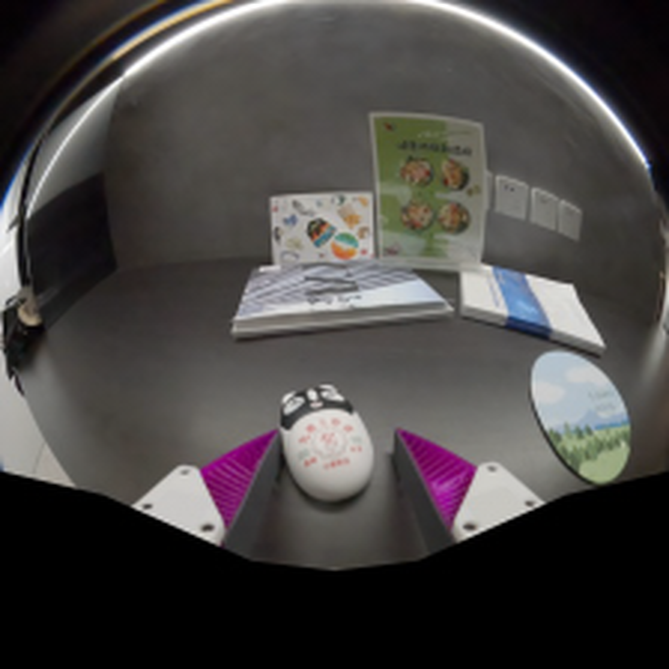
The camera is 184 mm above the table.
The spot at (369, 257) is 17 mm above the table.
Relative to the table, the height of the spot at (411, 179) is 190 mm.
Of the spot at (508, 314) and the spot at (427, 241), the spot at (427, 241) is higher.
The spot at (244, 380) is 0 mm above the table.
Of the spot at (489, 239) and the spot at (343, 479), the spot at (343, 479) is lower.
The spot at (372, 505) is 0 mm above the table.
